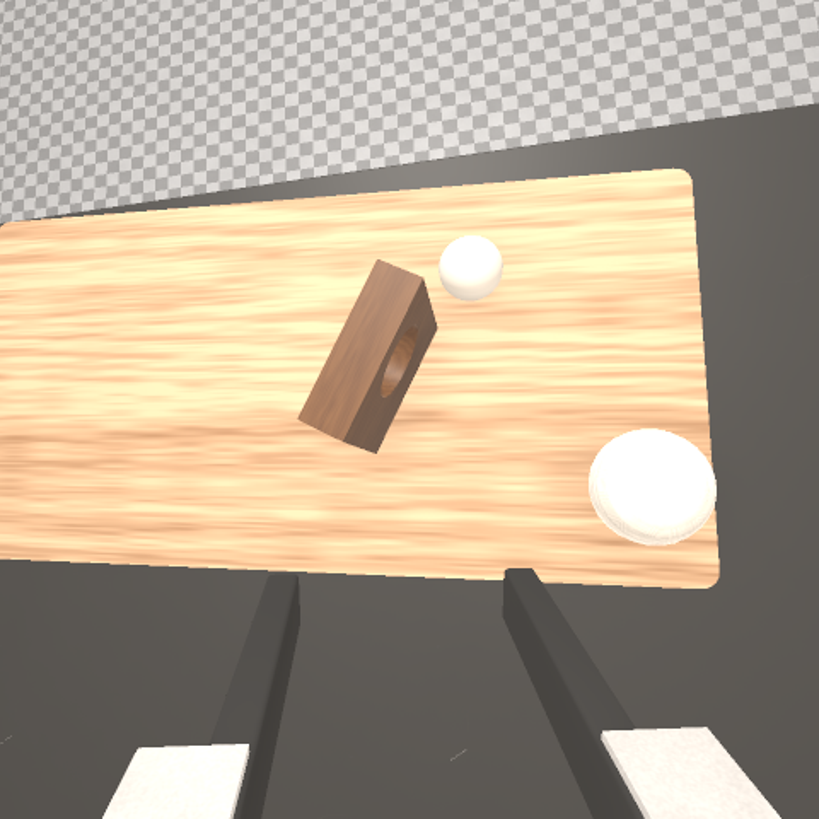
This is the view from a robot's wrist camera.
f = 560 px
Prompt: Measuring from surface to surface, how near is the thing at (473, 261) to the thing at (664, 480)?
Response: 12.2cm

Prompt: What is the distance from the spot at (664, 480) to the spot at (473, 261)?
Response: 17.0cm

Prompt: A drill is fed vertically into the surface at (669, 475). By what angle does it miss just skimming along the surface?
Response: 80°

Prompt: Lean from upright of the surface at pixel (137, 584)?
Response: 90°

